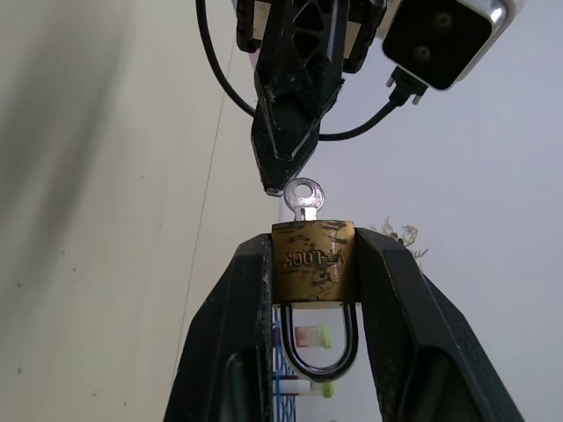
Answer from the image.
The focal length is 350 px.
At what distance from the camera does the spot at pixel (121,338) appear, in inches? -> 9.4 inches
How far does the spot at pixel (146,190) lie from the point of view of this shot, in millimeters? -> 288 millimeters
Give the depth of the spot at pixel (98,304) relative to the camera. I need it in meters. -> 0.221 meters
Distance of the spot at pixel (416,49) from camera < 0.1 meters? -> No
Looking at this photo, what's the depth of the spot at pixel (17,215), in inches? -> 6.7 inches
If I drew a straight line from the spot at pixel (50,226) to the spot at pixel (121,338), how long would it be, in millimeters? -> 95 millimeters
